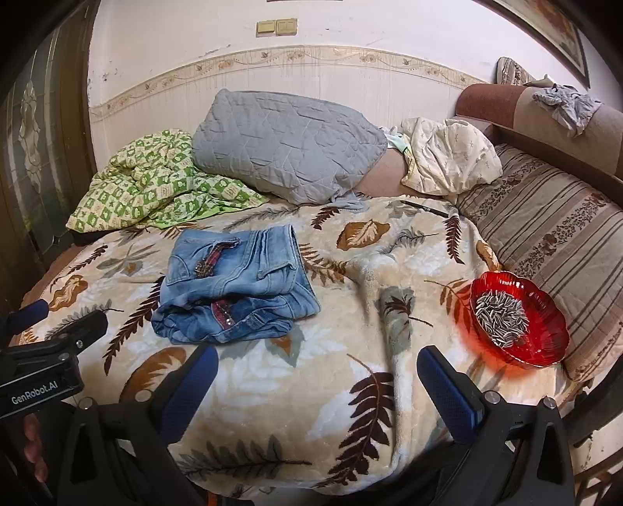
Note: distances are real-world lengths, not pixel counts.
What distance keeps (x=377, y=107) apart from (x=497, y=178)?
23.30 inches

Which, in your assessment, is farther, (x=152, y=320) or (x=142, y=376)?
(x=152, y=320)

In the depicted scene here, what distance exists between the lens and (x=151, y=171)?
1.847 feet

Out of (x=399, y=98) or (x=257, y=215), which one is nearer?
(x=257, y=215)

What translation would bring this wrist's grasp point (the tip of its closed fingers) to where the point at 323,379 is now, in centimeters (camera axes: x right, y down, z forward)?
(0.9, 8.3, 12.6)

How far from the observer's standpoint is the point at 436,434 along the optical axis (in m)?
0.193

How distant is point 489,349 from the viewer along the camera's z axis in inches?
10.39

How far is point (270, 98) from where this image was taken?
0.627 meters

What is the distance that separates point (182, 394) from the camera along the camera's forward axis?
0.072m

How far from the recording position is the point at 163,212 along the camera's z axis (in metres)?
0.581

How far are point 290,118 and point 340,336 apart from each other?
0.633 m

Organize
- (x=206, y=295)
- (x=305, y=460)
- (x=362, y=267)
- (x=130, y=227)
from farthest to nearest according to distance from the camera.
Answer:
(x=130, y=227), (x=362, y=267), (x=206, y=295), (x=305, y=460)

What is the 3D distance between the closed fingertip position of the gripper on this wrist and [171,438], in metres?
0.091

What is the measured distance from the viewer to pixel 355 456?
190mm

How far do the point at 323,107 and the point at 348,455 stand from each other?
815 millimetres

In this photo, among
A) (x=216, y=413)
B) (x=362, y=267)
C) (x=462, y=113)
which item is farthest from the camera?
(x=462, y=113)

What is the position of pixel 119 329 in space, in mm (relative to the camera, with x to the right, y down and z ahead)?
(-314, 90, 282)

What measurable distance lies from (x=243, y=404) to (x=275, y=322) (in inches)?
4.37

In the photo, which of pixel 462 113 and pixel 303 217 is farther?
pixel 462 113

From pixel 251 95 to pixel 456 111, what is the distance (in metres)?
0.909

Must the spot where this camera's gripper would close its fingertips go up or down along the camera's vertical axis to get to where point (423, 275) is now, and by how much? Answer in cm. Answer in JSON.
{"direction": "up", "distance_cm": 3.4}

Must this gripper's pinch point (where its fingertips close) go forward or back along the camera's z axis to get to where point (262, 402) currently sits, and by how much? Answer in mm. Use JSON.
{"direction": "forward", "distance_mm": 102}

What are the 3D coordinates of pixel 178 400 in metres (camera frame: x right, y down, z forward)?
(-0.050, 0.046, 0.068)

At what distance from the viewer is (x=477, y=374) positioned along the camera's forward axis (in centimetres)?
24.3

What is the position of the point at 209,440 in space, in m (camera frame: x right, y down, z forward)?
(-0.113, 0.177, 0.192)

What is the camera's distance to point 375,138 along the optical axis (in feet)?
2.151

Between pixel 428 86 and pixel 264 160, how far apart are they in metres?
0.852
